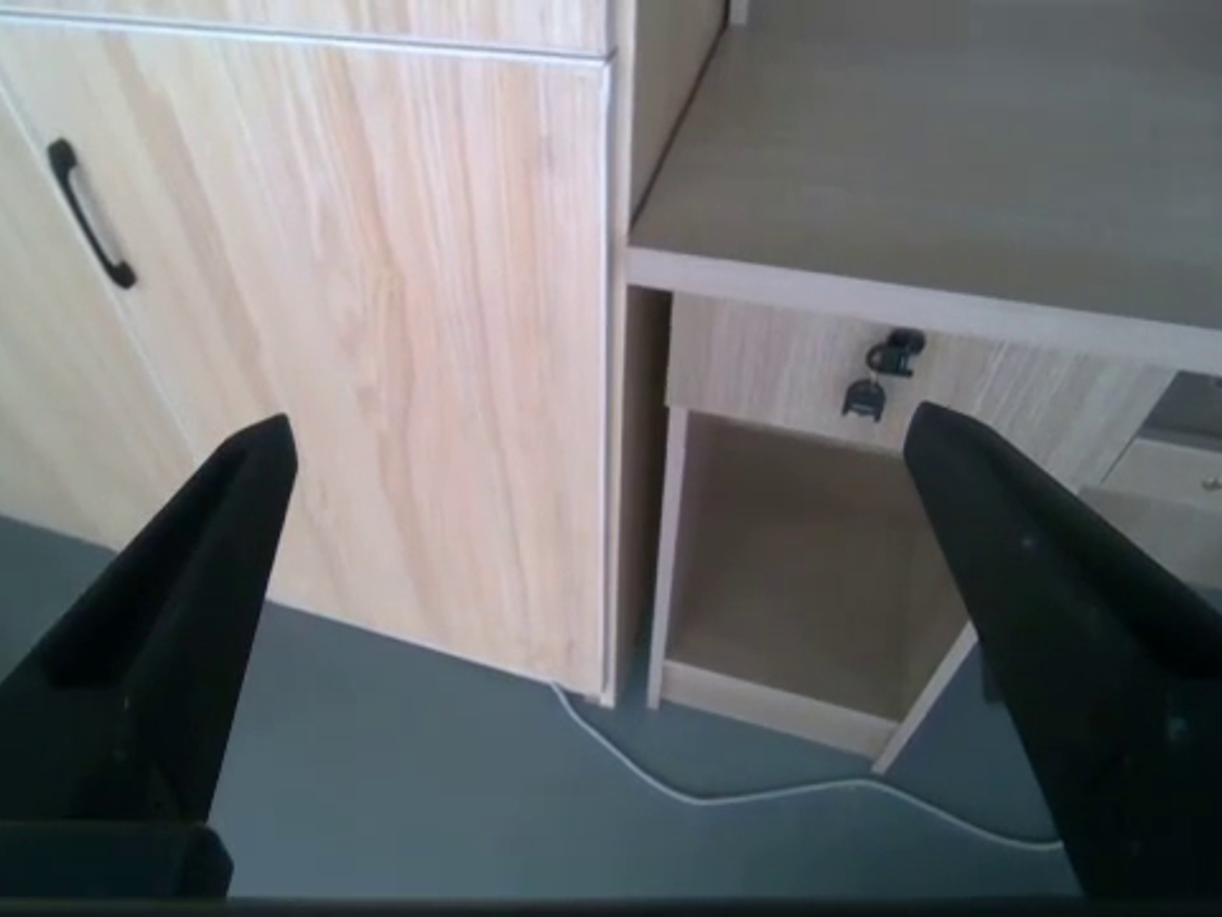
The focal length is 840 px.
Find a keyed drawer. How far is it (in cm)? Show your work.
Pixel: (770, 360)
Endpoints: (669, 354), (1137, 428)
Apparent size = √((1137 − 669)² + (428 − 354)²) = 474 px
Physical size ≈ 28.1 cm
Distance = focal length × physical size ÷ apparent size = 840 × 28.1 ÷ 474 = 49.8 cm
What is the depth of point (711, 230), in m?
0.497
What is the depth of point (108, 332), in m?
0.700
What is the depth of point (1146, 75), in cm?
58.6
